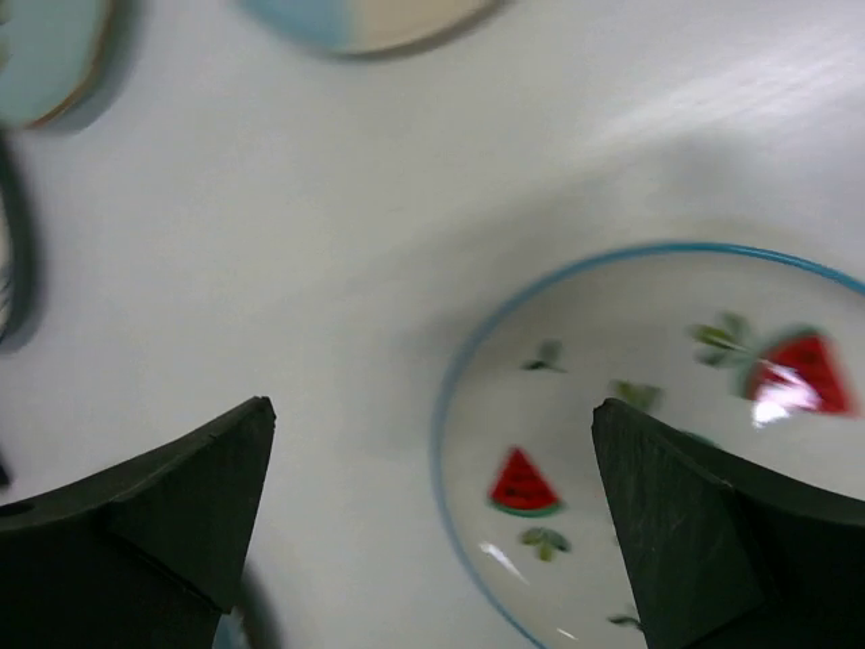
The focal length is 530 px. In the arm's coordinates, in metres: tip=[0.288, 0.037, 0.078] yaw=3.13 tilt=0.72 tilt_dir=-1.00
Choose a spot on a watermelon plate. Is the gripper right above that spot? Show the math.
Watermelon plate: at (649, 391)
Going straight down, the gripper lands at: (528, 328)
Gap right in the picture ≈ 0.051 m
Gap up in the picture ≈ -0.019 m
Picture right, in the arm's axes = (cos(yaw), sin(yaw)) = (cos(3.13), sin(3.13)) = (-1.000, 0.012)
Picture up, in the arm's axes = (-sin(yaw), cos(yaw)) = (-0.012, -1.000)
Move = gap right × picture right + gap up × picture up = 0.051 × (-1.000, 0.012) + (-0.019) × (-0.012, -1.000) = (-0.051, 0.020) m
Goal = tip + move = (0.288, 0.037) + (-0.051, 0.020) = (0.237, 0.057) m
Distance to move = √((-0.051)² + 0.020²) = 0.055 m
Lined up (within 0.02 m)? 0.055 ≥ 0.02, so no
